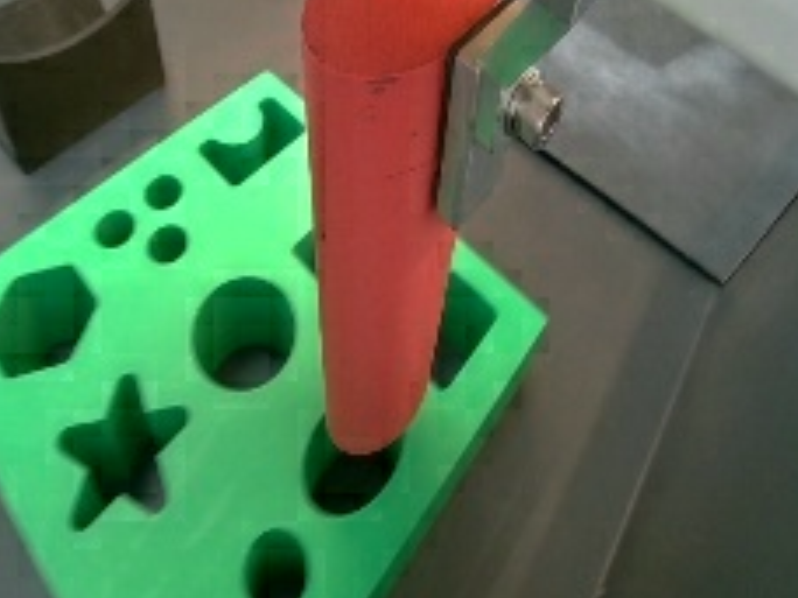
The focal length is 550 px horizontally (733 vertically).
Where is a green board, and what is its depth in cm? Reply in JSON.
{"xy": [138, 379], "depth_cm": 25.9}
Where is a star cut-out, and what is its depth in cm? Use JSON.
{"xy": [117, 452], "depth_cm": 26.4}
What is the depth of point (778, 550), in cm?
19.7
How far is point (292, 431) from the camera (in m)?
0.252
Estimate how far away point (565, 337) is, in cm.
35.0
